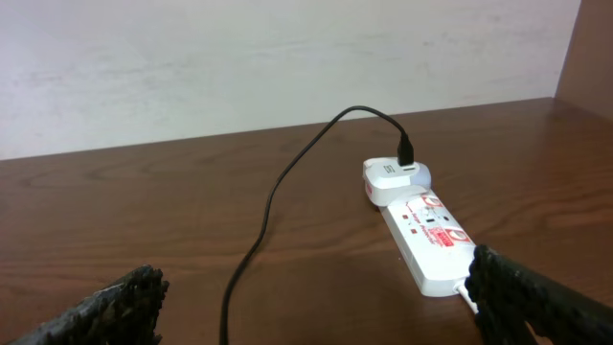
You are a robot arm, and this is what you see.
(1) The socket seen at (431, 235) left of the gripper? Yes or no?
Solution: no
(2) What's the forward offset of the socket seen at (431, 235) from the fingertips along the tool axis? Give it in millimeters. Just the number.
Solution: 172
